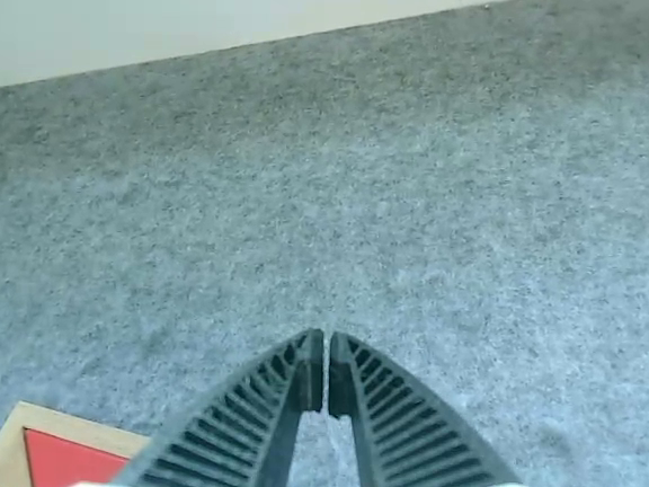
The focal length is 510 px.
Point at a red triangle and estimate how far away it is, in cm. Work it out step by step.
Position in the image: (61, 462)
Opposite edges: (29, 465), (113, 454)
Apparent size = √((113 - 29)² + (465 - 454)²) = 85 px
Actual size ≈ 3.6 cm
Depth = focal length × actual size / apparent size = 510 × 3.6 / 85 = 21.6 cm
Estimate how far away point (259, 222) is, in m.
0.275
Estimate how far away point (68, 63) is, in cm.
37.9
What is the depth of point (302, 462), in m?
0.201
